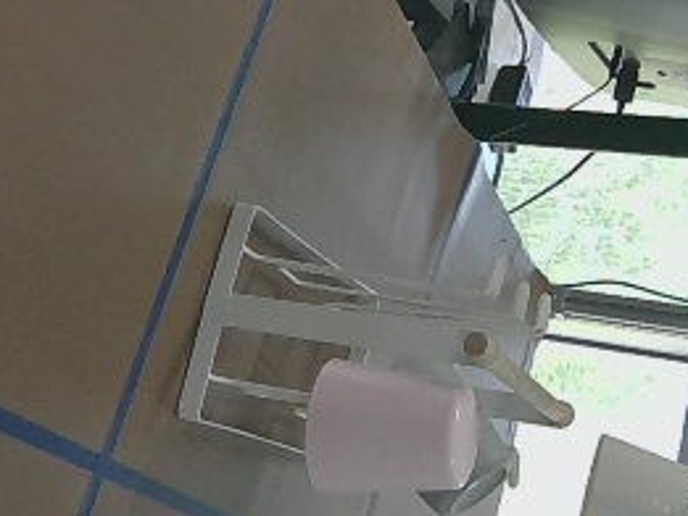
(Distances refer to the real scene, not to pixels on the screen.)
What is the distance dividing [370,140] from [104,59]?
0.337 meters

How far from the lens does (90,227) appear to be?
614 millimetres

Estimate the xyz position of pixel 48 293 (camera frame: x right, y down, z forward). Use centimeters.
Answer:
(-13.9, 1.6, 59.1)

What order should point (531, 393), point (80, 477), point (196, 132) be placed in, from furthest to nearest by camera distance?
point (531, 393) → point (196, 132) → point (80, 477)

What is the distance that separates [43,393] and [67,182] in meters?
0.101

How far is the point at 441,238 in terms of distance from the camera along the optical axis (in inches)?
42.76

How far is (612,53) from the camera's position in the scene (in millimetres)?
1183

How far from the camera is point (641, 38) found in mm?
1103

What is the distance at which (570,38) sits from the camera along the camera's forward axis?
1169 millimetres

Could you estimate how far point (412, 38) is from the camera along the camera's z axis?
37.63 inches

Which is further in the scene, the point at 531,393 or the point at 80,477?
the point at 531,393

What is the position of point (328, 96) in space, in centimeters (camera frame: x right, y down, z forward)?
(-1.1, -11.1, 83.3)

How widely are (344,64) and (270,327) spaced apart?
9.10 inches

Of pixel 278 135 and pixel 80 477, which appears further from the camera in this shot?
pixel 278 135

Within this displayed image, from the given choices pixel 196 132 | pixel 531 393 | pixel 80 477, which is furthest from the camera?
pixel 531 393

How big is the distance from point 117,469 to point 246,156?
0.652 ft

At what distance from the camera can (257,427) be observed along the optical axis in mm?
807

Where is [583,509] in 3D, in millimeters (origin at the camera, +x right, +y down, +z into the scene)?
(138, 144, 704)

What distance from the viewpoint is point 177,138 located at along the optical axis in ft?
2.209

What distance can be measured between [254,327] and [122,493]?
0.115 m

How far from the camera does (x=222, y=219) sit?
2.398 feet

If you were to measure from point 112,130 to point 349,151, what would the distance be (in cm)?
28.7
